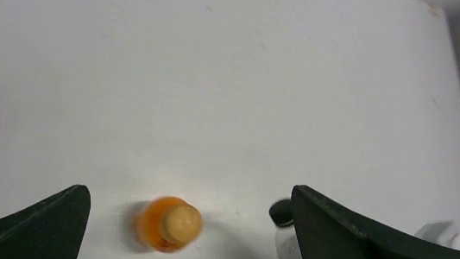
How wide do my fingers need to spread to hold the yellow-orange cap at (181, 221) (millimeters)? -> 40 millimeters
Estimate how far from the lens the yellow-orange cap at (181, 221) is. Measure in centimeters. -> 32.8 centimeters
